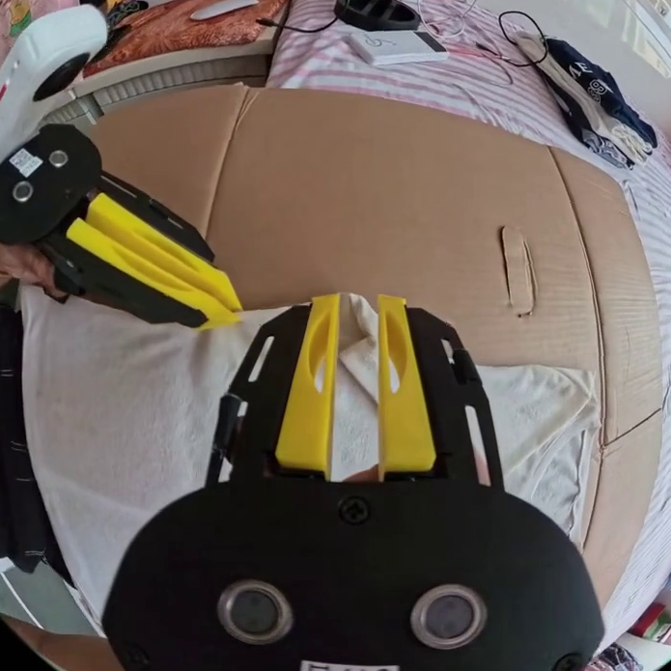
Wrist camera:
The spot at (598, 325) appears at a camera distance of 12.1 in.
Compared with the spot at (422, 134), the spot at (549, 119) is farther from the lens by 2.2 in.
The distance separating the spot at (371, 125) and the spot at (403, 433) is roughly 15.4 in.
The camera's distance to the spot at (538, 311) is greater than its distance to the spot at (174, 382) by 2.2 in.
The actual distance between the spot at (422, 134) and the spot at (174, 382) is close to 17.4 in.
